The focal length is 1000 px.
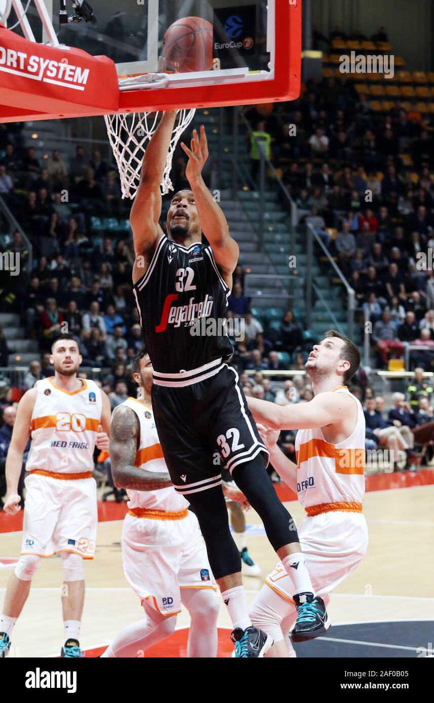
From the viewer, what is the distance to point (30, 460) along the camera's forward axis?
7.08 meters

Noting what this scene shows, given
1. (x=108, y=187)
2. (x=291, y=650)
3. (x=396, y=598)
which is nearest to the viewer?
(x=291, y=650)

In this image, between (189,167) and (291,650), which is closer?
(189,167)

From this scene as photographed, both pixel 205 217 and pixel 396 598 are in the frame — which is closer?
pixel 205 217

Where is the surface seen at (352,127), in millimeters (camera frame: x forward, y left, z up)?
(24281, -3281, 5438)

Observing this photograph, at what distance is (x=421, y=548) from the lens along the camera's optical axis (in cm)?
1095

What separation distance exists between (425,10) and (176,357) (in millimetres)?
24929

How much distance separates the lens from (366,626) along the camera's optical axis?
7.52m

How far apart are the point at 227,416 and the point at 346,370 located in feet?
4.81

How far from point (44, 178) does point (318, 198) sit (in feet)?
22.9

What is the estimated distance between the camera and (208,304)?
4.57m

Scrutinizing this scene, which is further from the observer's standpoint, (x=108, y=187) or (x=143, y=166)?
(x=108, y=187)

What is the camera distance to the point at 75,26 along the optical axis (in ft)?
16.9

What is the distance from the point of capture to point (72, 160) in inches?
730

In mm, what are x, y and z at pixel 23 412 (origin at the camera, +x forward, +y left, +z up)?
(7117, 1380, -434)

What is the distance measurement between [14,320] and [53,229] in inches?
72.7

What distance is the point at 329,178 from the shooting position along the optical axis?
74.5 feet

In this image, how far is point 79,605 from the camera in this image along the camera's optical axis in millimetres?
6406

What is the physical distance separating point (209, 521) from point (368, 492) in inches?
418

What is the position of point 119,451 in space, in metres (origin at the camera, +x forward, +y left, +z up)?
(5.97, 0.58, -0.60)

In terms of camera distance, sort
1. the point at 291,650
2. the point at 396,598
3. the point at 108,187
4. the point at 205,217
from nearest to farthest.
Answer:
the point at 205,217
the point at 291,650
the point at 396,598
the point at 108,187

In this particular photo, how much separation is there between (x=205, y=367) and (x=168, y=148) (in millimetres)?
1210

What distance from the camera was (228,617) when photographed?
777cm
